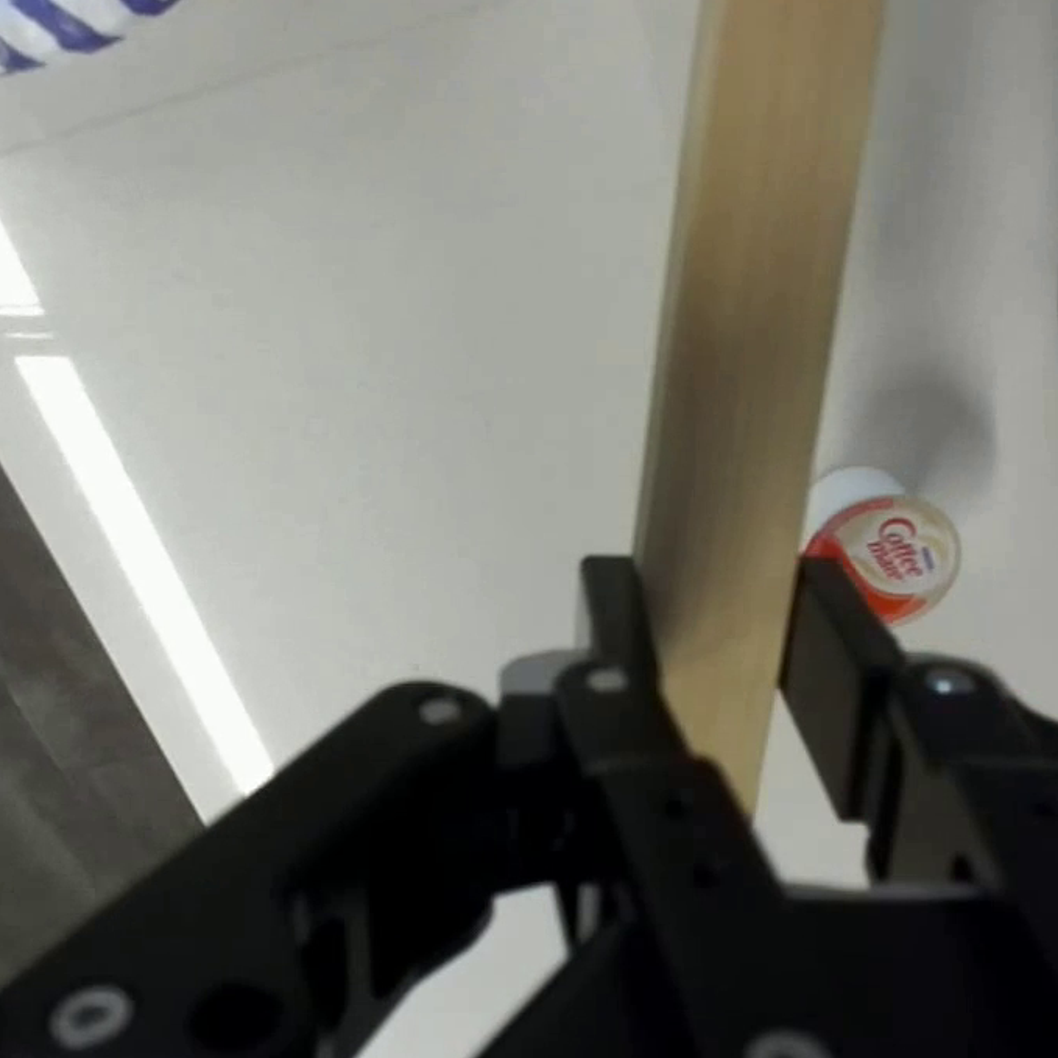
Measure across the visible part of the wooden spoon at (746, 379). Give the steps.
True size ≈ 2.3 cm
Edges: (656, 368), (823, 390)
Apparent size = √((823 − 656)² + (390 − 368)²) = 168 px
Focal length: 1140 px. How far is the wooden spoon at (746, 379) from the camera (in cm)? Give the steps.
Distance from the camera = focal length × true size ÷ apparent size = 1140 × 2.3 ÷ 168 = 15.6 cm
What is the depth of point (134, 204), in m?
0.250
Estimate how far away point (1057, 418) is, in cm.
27.5
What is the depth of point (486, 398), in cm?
27.4
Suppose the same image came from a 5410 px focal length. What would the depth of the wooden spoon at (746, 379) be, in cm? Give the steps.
Distance from the camera = focal length × true size ÷ apparent size = 5410 × 2.3 ÷ 168 = 74.1 cm
